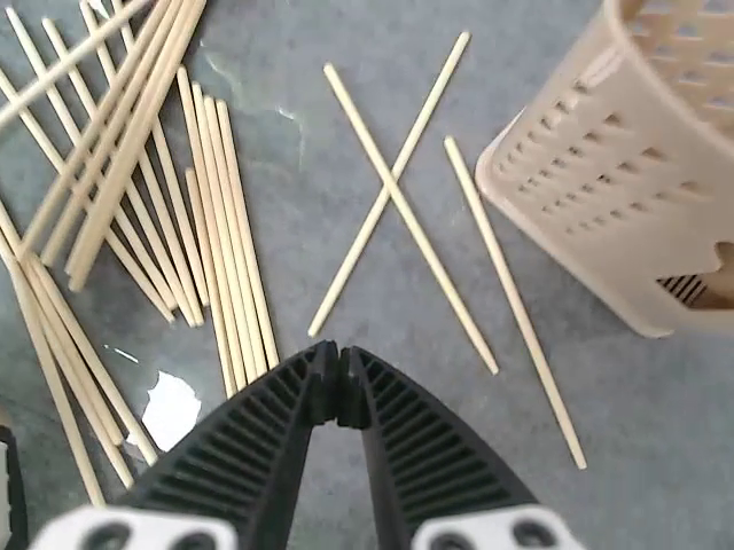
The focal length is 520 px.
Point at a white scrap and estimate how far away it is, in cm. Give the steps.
Position in the image: (173, 406)
Edge pixels: (146, 429), (189, 386)
Span in the image = sqrt((189 - 146)**2 + (429 - 386)**2) = 61 px
Real span ~ 3.2 cm
Distance = focal length * real span / span in the image = 520 * 3.2 / 61 = 27.3 cm
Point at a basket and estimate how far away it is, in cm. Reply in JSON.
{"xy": [619, 172], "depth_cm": 18.3}
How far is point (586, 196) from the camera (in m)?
0.21
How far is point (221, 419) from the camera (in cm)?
10.0
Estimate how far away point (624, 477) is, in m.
0.28
